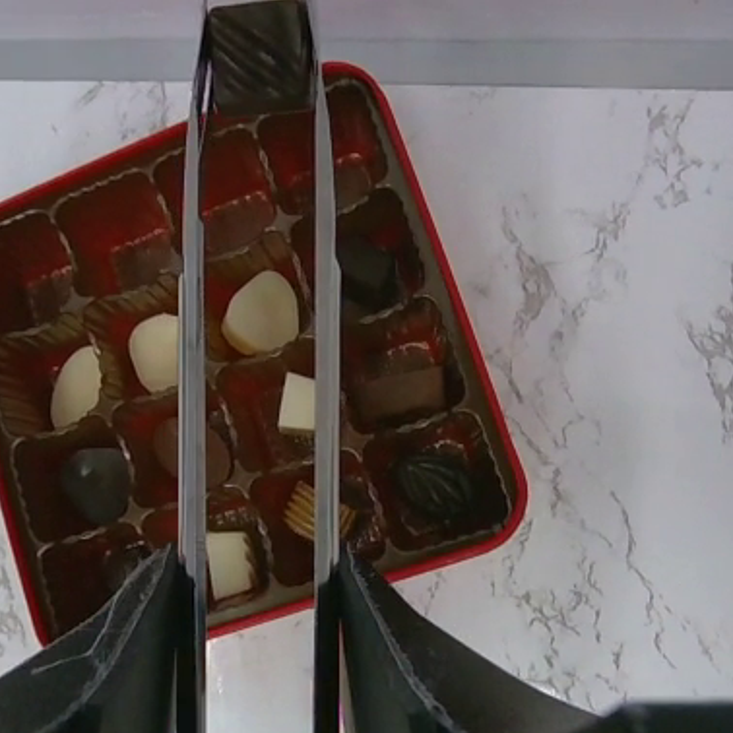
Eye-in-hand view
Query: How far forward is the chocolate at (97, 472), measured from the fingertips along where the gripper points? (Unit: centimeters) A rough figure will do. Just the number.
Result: 12
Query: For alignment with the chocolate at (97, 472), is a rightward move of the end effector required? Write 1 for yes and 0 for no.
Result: 0
